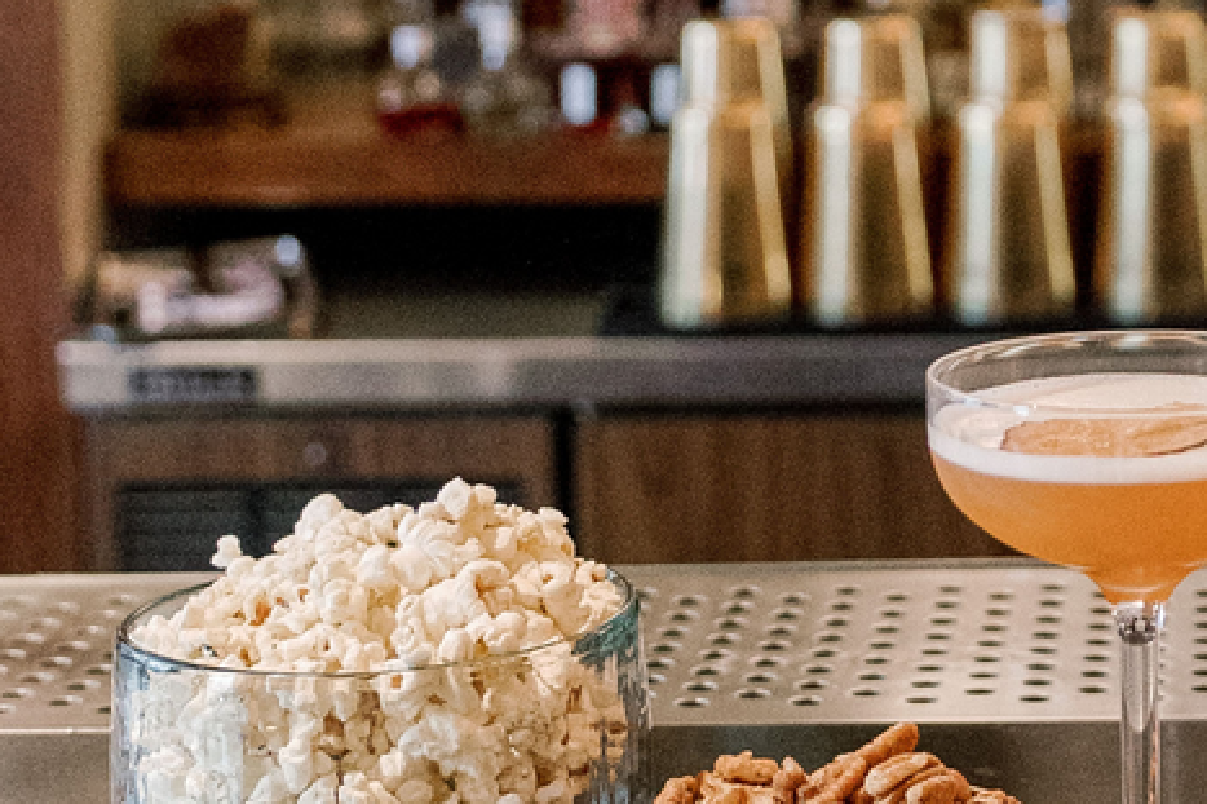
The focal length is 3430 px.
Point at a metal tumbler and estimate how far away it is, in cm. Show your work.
Position in the image: (1011, 177)
Edges: (1004, 319), (1019, 9)
Apparent span = sqrt((1019 - 1004)^2 + (319 - 9)^2) = 310 px
Real span: about 16.1 cm
Depth = focal length * real span / apparent span = 3430 * 16.1 / 310 = 178.1 cm
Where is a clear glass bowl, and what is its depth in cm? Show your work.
Position in the image: (386, 761)
Edges: (112, 766), (644, 761)
Apparent span = sqrt((644 - 112)^2 + (766 - 761)^2) = 532 px
Real span: about 13.2 cm
Depth = focal length * real span / apparent span = 3430 * 13.2 / 532 = 85.1 cm
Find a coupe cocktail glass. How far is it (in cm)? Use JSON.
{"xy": [1138, 533], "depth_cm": 79.8}
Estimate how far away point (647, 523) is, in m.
1.86
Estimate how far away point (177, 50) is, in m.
2.14
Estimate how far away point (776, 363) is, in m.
1.80
